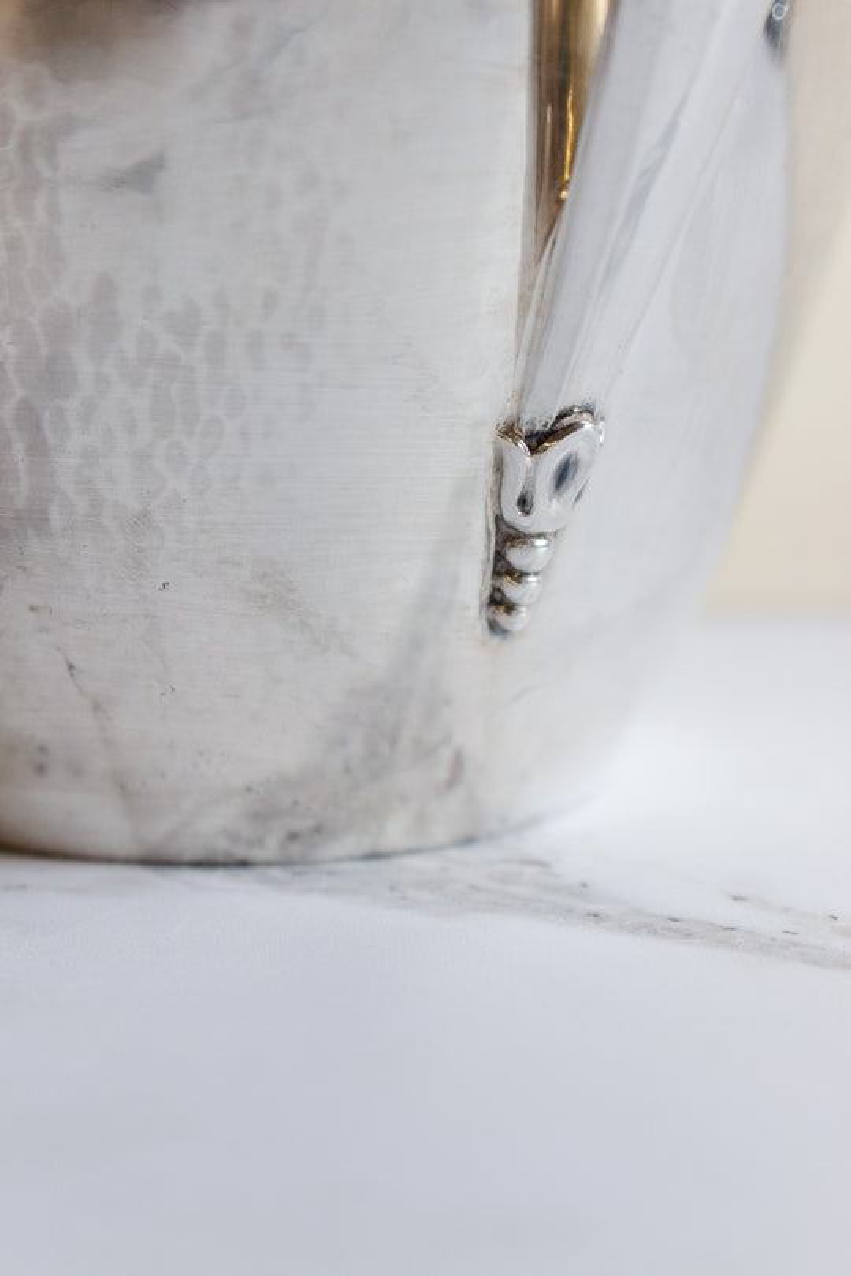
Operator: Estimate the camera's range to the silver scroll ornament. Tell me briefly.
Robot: That's 26.1 cm.
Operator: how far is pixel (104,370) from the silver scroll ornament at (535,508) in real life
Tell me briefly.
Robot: They're about 5.1 cm apart.
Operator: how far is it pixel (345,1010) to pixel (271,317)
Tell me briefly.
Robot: My estimate is 7.5 cm.
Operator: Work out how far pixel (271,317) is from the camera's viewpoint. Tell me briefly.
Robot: The camera is 24.5 cm from pixel (271,317).
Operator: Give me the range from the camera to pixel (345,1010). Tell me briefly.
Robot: That's 24.1 cm.
